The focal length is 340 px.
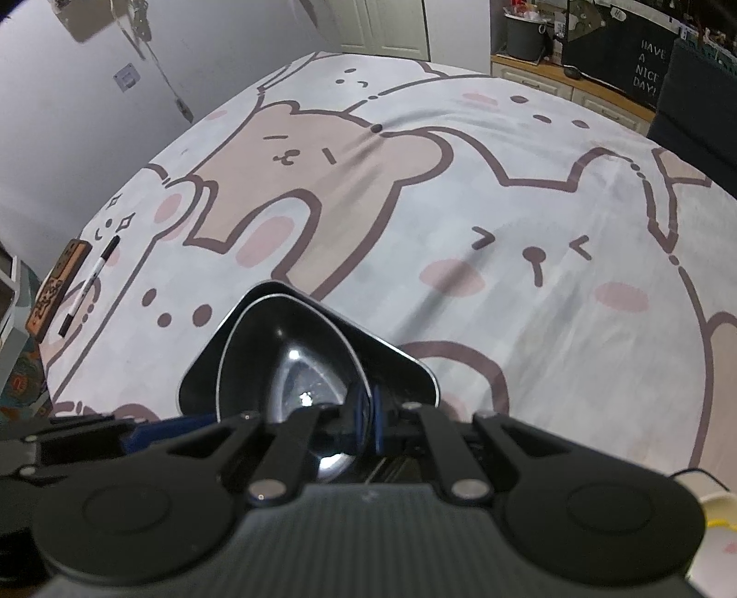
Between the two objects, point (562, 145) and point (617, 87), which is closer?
point (562, 145)

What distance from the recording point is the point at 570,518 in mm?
45

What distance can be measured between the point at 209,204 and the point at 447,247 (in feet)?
0.89

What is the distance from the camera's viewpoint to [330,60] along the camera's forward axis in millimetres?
505

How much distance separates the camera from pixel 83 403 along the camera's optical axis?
0.26m

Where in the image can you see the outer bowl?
(395,368)

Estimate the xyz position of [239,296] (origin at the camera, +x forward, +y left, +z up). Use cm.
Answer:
(27.4, 11.1, 1.5)

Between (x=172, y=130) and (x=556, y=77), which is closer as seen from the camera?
(x=172, y=130)

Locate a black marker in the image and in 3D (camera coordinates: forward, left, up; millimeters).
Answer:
(88, 285), at (338, 374, 39)

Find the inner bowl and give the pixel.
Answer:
[286,349]

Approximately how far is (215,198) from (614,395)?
423mm

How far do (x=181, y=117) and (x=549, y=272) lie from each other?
1.02m

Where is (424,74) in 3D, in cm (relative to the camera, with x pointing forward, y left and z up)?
(41.6, -7.9, 35.9)

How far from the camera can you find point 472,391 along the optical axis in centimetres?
20.8

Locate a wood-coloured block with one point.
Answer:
(55, 285)

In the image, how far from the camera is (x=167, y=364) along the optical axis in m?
0.26

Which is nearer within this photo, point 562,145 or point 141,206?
point 562,145

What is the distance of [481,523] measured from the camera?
4.9 centimetres

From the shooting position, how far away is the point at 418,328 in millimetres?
234

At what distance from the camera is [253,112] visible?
0.45 metres

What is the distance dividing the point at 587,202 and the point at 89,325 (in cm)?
54.8
